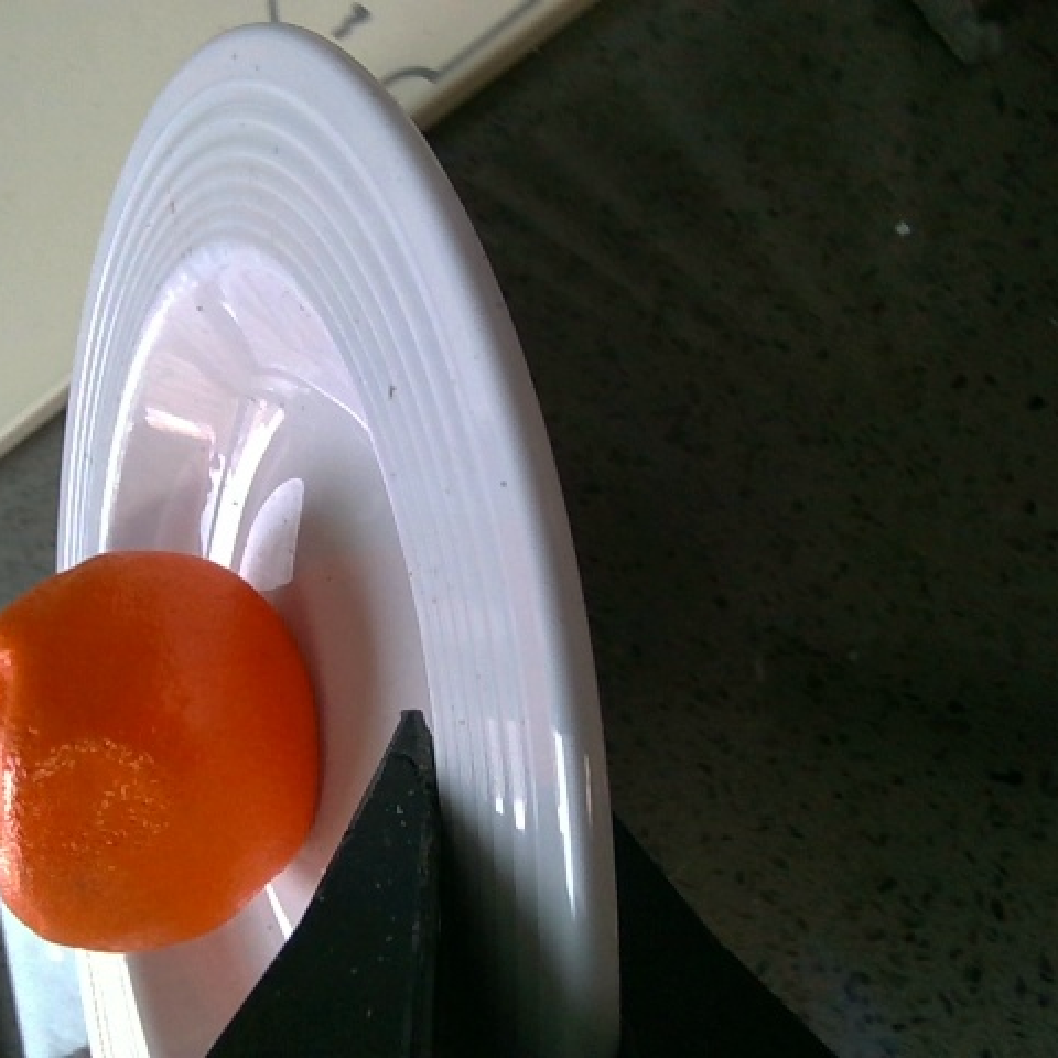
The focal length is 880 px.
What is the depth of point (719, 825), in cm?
15.8
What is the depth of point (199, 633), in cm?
15.0
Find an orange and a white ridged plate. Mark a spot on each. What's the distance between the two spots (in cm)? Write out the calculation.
Orange: at (146, 759), depth ≈ 13.7 cm
White ridged plate: at (303, 397), depth ≈ 15.6 cm
Offset across the image ≈ 6.4 cm
Depth offset = 15.6 − 13.7 = 1.9 cm
Distance = √(offset across the image² + depth offset²) = √(6.4² + 1.9²) = 6.7 cm
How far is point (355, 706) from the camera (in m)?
0.154
